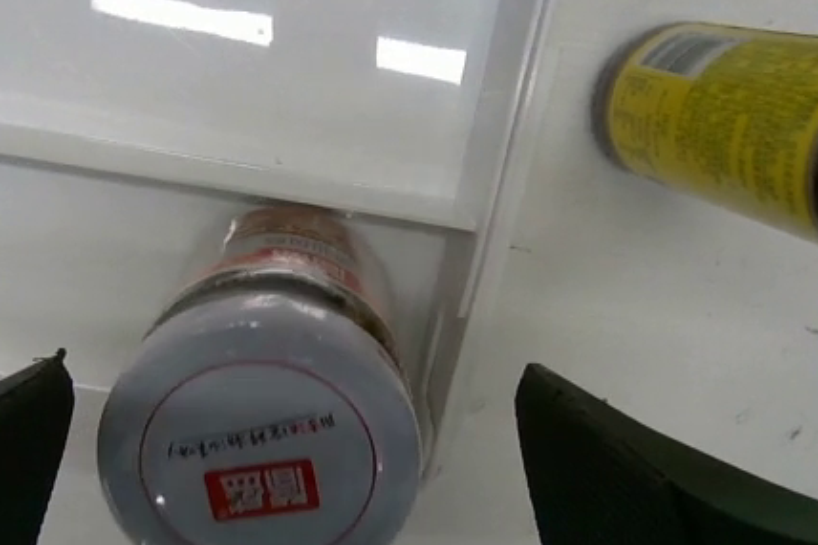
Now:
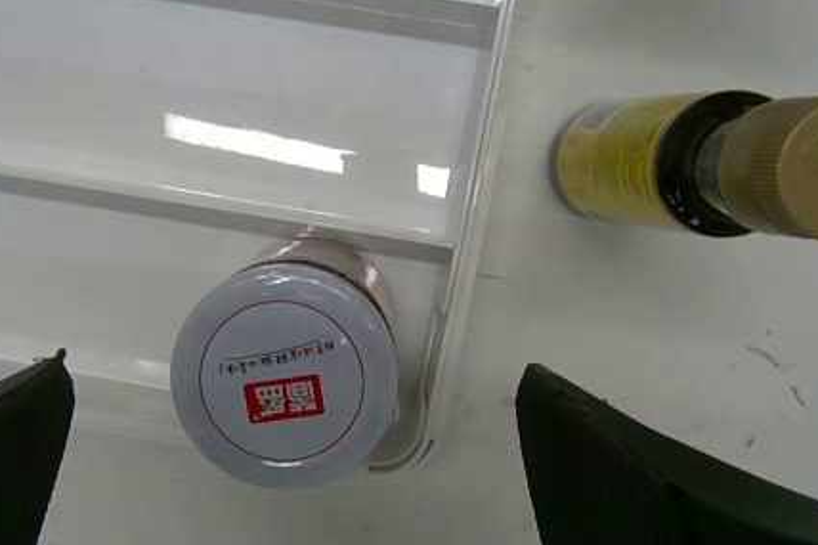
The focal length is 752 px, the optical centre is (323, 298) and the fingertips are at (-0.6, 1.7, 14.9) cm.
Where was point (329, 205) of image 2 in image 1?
[308, 163]
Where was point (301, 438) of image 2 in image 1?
[286, 538]
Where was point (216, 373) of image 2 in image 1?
[164, 458]
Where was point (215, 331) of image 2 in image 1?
[161, 401]
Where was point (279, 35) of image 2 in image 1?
out of view
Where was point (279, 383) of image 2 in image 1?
[256, 470]
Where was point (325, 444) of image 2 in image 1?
out of view
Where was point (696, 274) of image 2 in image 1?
[756, 244]
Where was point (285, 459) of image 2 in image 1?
out of view
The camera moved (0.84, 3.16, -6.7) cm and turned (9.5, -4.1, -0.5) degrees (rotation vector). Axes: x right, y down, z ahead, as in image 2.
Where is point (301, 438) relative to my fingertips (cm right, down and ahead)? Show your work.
Match in image 1: (286, 538)
Lens distortion: small
Without the rotation = (286, 538) rotated by (-9.5, 4.1, 0.5) degrees = (336, 684)
Parallax in y = 684 - 438 = 246 px
Pixels from centre = 684 - 298 = 386 px
Depth = (focal length * move down - pixels from centre * move ahead) / parallax = (752 * 3.16 - 386 * (-6.7)) / 246 = (2376.32 - (-2586.2)) / 246 = 4962.52 / 246 = 20.2 cm
Right of the camera = (x - centre x) * depth / focal length = (301 - 323) * 20.2 / 752 = -0.6 cm
Down from the camera = (y - centre y) * depth / focal length = (438 - 298) * 20.2 / 752 = 3.8 cm
Offset = (right, down, depth) - fingertips = (-0.6, 3.8, 20.2) - (-0.6, 1.7, 14.9) = (0.0, 2.1, 5.3) cm
Between the fingers? no
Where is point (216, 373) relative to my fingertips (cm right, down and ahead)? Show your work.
Match in image 1: (164, 458)
Lens distortion: small
Without the rotation = (164, 458) rotated by (-9.5, 4.1, 0.5) degrees = (211, 590)
Parallax in y = 590 - 373 = 217 px
Pixels from centre = 590 - 298 = 292 px
Depth = (focal length * move down - pixels from centre * move ahead) / parallax = (752 * 3.16 - 292 * (-6.7)) / 217 = (2376.32 - (-1956.4)) / 217 = 4332.72 / 217 = 20.0 cm
Right of the camera = (x - centre x) * depth / focal length = (216 - 323) * 20.0 / 752 = -2.8 cm
Down from the camera = (y - centre y) * depth / focal length = (373 - 298) * 20.0 / 752 = 2.0 cm
Offset = (right, down, depth) - fingertips = (-2.8, 2.0, 20.0) - (-0.6, 1.7, 14.9) = (-2.2, 0.3, 5.1) cm
Between the fingers? no
